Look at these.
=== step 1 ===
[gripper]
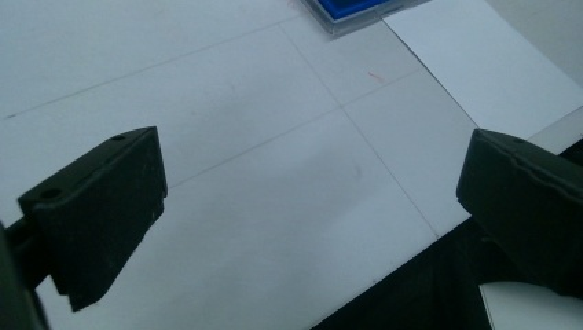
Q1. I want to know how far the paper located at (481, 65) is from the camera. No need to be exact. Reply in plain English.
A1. I'd estimate 24 centimetres.

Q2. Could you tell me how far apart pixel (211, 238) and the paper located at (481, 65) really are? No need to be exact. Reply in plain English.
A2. It's about 25 centimetres.

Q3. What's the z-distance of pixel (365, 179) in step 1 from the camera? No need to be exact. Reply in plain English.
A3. 19 centimetres, roughly.

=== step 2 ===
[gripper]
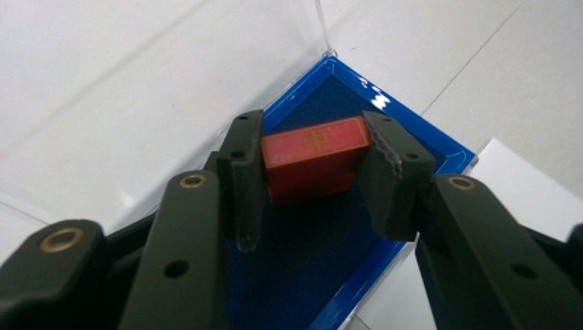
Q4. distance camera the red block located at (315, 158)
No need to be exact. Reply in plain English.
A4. I'd estimate 8 centimetres.

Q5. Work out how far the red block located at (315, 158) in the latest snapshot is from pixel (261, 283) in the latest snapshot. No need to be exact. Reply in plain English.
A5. They're about 6 centimetres apart.

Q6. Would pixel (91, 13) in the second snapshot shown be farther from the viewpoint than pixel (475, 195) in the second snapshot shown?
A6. yes

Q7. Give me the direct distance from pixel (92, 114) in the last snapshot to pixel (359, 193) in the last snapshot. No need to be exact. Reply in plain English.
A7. It comes to 15 centimetres.

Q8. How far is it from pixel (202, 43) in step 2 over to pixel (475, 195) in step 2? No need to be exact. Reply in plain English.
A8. Estimated: 17 centimetres.

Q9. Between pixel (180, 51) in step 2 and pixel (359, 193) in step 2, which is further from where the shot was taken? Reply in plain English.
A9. It would be pixel (180, 51) in step 2.

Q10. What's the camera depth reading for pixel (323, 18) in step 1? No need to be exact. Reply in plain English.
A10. Approximately 24 centimetres.

